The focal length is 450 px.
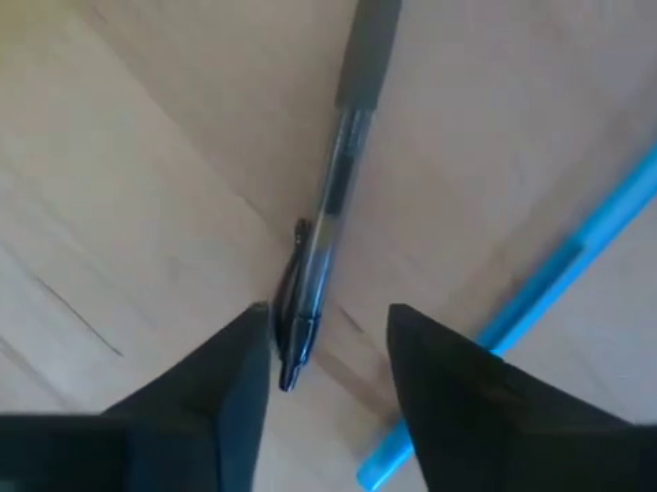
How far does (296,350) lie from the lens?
13.4 cm

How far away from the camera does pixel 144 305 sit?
13.6 centimetres

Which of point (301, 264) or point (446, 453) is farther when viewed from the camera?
point (301, 264)

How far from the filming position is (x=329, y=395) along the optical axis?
0.149 m

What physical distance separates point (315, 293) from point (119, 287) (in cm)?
6.2

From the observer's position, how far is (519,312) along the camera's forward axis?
138 mm

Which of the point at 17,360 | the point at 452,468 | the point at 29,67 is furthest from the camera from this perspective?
the point at 17,360

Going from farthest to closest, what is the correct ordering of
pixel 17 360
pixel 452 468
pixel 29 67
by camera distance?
1. pixel 17 360
2. pixel 29 67
3. pixel 452 468

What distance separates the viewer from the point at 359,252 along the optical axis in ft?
0.443

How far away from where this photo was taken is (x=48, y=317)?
0.135 m

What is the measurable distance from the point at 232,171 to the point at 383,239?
0.162 ft

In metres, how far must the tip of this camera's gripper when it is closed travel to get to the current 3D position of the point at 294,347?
0.029

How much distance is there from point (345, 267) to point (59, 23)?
0.105 m

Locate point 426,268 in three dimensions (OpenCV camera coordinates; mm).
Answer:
(29, 7, 138)

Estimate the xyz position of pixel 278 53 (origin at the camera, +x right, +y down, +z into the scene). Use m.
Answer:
(-0.014, -0.052, 0.117)

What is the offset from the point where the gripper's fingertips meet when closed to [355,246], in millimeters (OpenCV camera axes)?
(7, -18, 25)

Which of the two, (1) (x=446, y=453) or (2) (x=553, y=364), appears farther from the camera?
(2) (x=553, y=364)

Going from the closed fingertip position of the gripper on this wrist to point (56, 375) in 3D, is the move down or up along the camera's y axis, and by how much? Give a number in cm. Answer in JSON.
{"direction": "down", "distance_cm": 2.6}

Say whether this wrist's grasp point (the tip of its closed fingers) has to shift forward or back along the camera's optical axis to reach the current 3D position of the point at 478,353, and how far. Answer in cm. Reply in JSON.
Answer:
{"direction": "back", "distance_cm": 3.4}

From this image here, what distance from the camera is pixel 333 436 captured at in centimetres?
15.4

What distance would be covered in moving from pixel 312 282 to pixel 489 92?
2.81 inches

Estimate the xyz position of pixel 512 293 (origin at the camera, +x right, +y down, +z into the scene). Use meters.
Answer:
(0.056, 0.015, 0.141)

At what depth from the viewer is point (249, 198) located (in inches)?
5.06

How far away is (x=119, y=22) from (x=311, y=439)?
14.3 cm

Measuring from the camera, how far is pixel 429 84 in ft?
0.401
